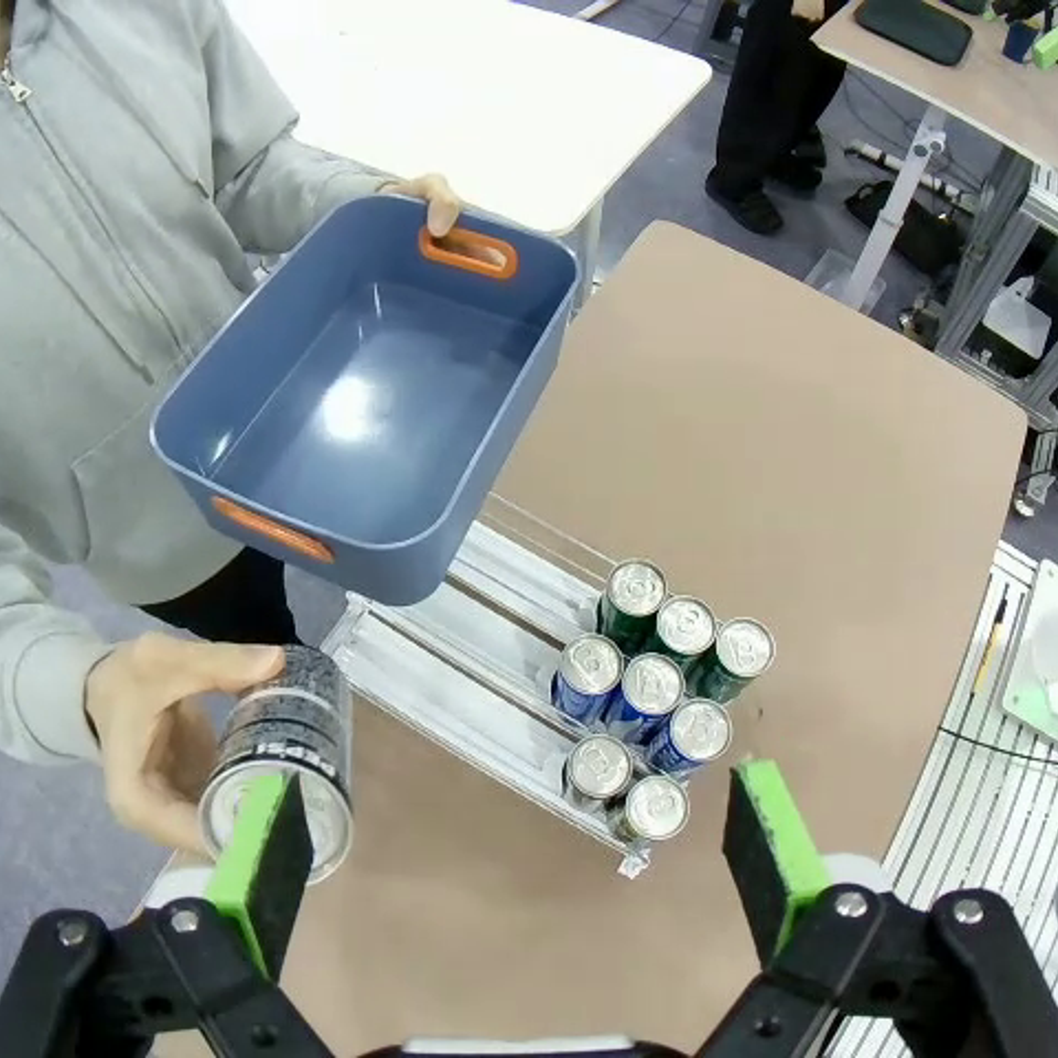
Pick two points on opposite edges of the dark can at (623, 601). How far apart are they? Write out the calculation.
Real size ≈ 4.6 cm
Opposite edges: (605, 593), (655, 615)
Size in pixels = sqrt((655 - 605)^2 + (615 - 593)^2) = 55 px
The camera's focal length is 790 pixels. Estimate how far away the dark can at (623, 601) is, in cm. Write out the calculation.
Distance = focal length * real size / size in pixels = 790 * 4.6 / 55 = 66.1 cm
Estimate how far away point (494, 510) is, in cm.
85.0
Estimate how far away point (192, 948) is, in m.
0.090
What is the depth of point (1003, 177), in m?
1.905
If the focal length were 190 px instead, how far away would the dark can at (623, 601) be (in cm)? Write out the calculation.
Distance = focal length * real size / size in pixels = 190 * 4.6 / 55 = 15.9 cm
